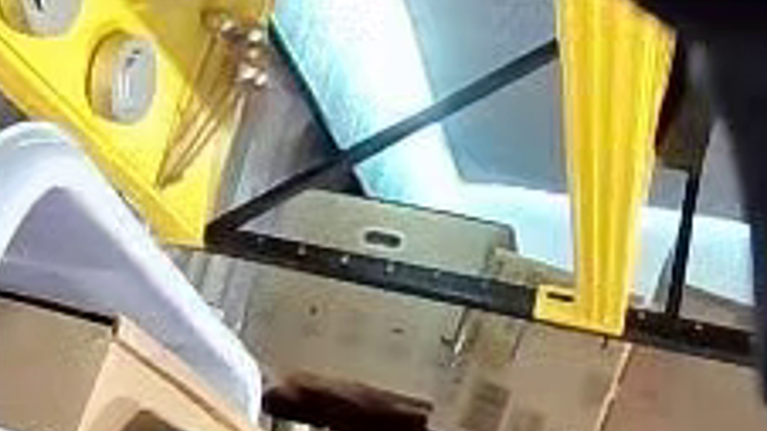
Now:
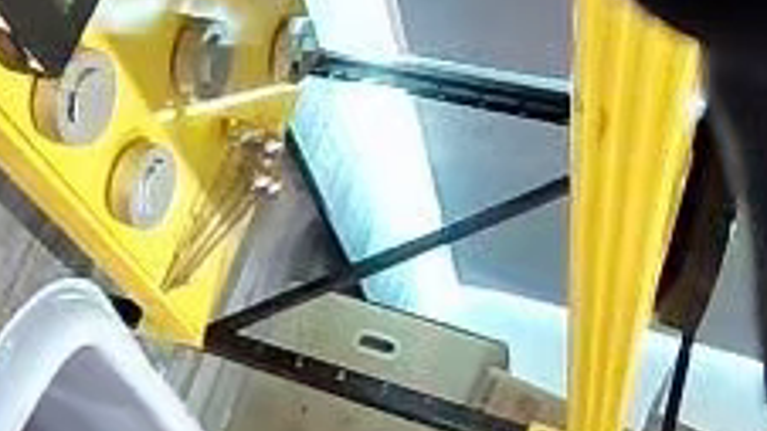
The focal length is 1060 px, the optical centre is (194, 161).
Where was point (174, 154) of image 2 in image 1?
[153, 44]
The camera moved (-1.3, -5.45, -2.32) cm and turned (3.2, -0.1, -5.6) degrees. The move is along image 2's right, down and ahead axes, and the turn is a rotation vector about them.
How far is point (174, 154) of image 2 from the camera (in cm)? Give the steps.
Same point in image 1: (153, 44)
Lens distortion: small
Corrected for the turn = (153, 44) rotated by (-3.2, 0.1, 5.6) degrees = (164, 100)
Parallax in y = 100 - 154 = -54 px
Pixels from centre = 100 - 161 = -61 px
Depth = (focal length × move down - pixels from centre × move ahead) / parallax = (1060 × (-5.45) - (-61) × (-2.32)) / (-54) = (-5777 - 141.52) / (-54) = -5918.52 / (-54) = 109.6 cm
